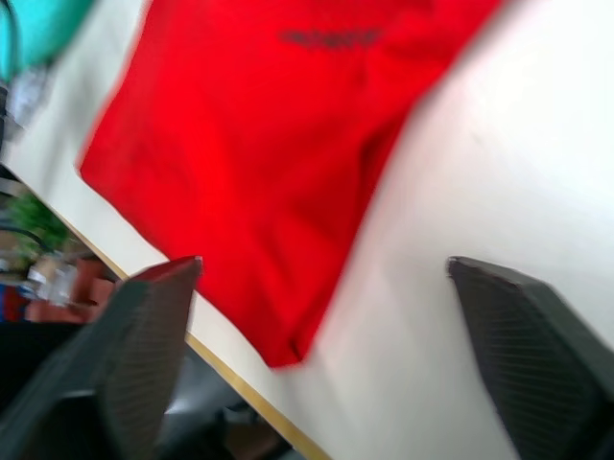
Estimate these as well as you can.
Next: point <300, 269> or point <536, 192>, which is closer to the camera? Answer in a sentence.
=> Out of point <300, 269> and point <536, 192>, closest to the camera is point <536, 192>.
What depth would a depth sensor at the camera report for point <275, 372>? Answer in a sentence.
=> Point <275, 372> has a depth from the camera of 13.7 cm.
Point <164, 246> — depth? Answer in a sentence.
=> The distance between the lens and point <164, 246> is 18.9 cm.
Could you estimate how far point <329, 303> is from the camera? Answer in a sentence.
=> Point <329, 303> appears at a camera distance of 12.5 cm.
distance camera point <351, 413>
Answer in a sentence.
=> Relative to the camera, point <351, 413> sits at a depth of 11.4 cm.
